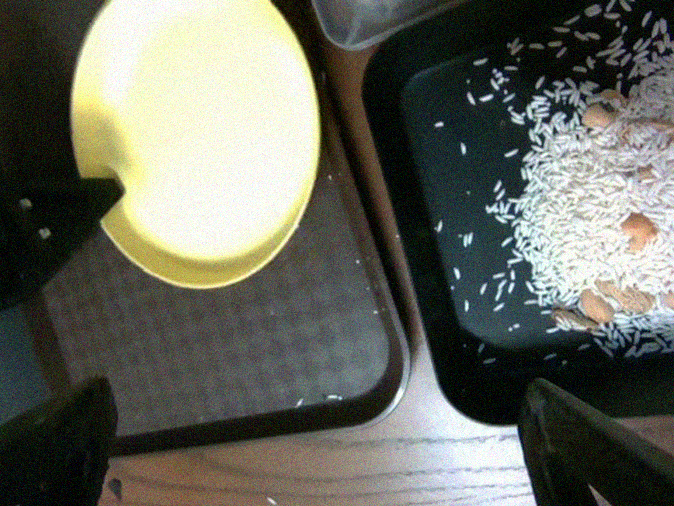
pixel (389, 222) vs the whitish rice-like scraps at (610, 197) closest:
the whitish rice-like scraps at (610, 197)
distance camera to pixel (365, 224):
9.9 inches
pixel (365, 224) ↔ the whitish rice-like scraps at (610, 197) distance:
4.6 inches
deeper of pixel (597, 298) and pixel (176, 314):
pixel (176, 314)
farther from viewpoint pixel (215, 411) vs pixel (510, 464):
pixel (215, 411)
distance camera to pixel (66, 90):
12.6 inches
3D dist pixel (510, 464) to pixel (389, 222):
5.9 inches
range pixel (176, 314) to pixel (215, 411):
2.9 inches
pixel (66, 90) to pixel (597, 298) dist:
14.4 inches
